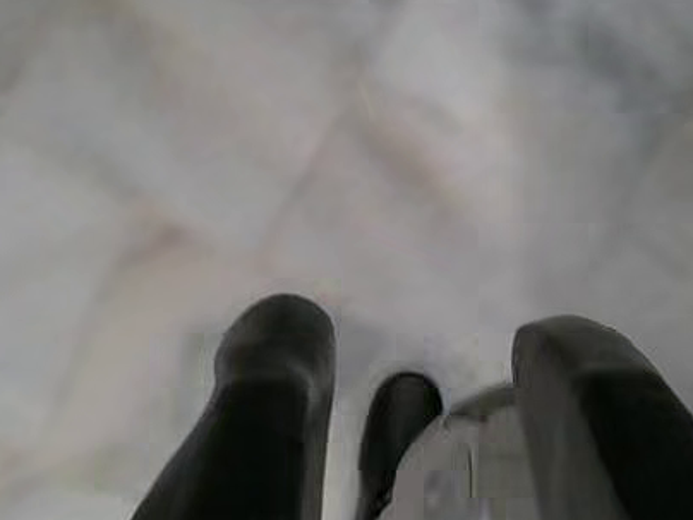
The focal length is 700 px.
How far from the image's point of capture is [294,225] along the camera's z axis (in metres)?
0.649

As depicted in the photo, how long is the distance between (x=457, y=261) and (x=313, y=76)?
8.51 inches

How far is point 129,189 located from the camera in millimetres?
650

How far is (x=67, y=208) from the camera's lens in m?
0.649

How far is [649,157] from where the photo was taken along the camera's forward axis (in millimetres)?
658

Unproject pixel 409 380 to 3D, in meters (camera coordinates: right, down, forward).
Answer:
(0.058, 0.111, 0.634)

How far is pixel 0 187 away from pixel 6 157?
0.028 metres

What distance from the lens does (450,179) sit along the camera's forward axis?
652 millimetres

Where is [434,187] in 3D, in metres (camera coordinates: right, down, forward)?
(0.083, -0.065, 0.651)

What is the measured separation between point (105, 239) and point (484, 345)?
0.362 meters

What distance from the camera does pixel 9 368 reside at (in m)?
0.640

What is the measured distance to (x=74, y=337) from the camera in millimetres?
642

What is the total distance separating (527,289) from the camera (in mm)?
647

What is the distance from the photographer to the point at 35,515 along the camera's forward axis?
0.632 meters

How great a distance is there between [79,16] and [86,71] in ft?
0.166

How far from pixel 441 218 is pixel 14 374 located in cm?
41.5

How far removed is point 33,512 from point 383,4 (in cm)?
56.5

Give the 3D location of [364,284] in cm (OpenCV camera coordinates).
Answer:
(1.8, 2.4, 64.6)
